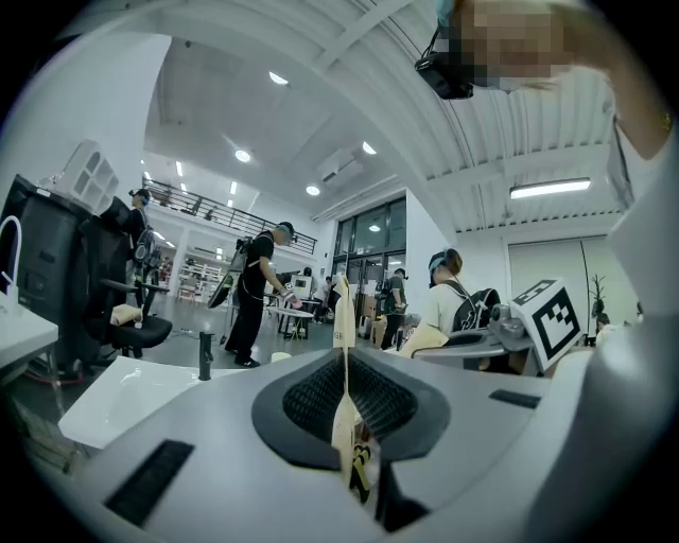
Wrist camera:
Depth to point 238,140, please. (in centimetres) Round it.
about 409cm
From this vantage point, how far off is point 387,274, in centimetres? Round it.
about 488cm
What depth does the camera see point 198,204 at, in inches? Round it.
about 181in
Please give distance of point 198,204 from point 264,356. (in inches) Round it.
about 247in
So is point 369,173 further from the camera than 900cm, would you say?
no
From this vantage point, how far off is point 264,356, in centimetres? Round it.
about 177cm
